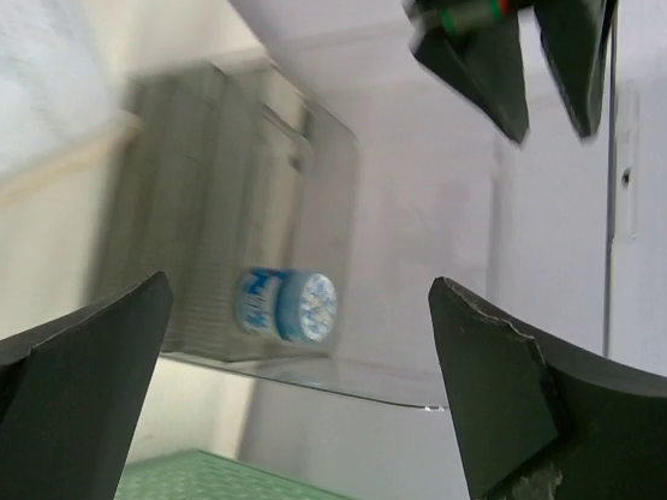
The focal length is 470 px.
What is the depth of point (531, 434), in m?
0.08
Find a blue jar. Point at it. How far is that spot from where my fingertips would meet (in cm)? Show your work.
Where the fingertips would meet: at (298, 288), depth ≈ 14.9 cm
Blue jar: at (287, 305), depth ≈ 43.8 cm
Forward = object depth − fingertip depth = 43.8 − 14.9 = 28.9 cm
Right of the fingertips ≈ -2.2 cm
Down from the fingertips ≈ 4.9 cm
Distance = √(forward² + right² + down²) = √(28.9² + (-2.2)² + 4.9²) = 29.4 cm
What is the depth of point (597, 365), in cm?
8.0
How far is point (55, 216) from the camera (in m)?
0.39
